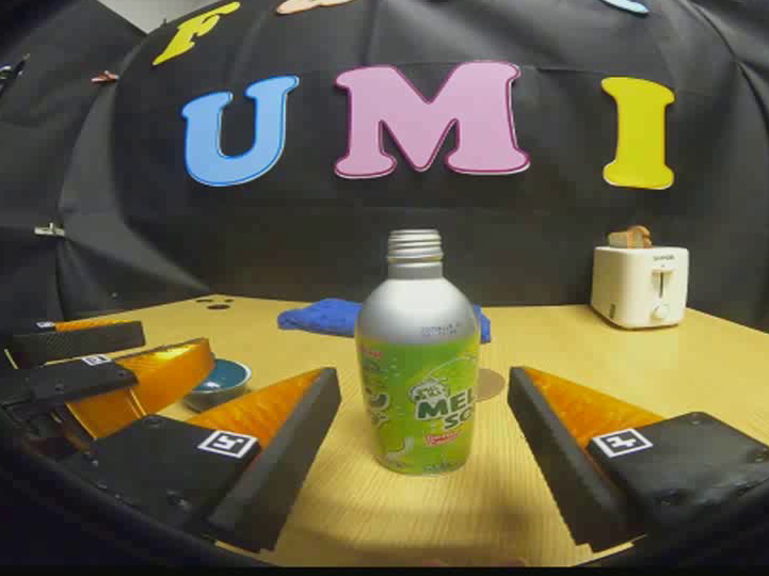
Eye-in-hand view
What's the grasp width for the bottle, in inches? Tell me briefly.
The breadth of the bottle is about 2.8 inches.
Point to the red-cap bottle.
I don't see any red-cap bottle in this image.
